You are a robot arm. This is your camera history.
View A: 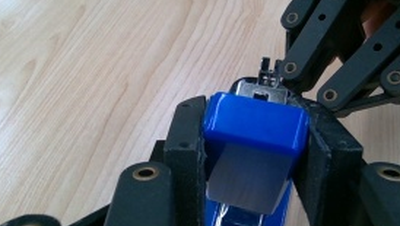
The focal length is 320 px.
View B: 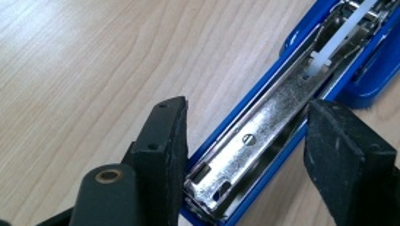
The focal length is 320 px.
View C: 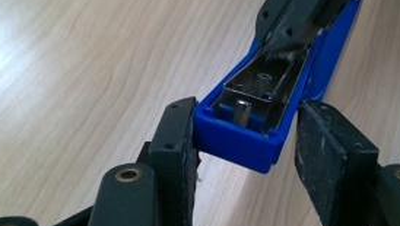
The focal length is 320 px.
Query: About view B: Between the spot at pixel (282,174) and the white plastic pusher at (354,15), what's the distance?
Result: 0.080 m.
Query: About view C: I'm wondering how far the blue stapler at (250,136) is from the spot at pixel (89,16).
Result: 0.186 m.
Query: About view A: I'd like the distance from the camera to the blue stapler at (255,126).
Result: 0.083 m.
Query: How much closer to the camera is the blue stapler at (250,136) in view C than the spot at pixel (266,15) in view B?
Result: 0.082 m.
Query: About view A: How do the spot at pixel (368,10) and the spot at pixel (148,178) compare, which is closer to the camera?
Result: The spot at pixel (148,178).
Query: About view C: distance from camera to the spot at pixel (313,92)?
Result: 0.167 m.
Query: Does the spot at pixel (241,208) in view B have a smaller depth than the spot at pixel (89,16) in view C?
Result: Yes.
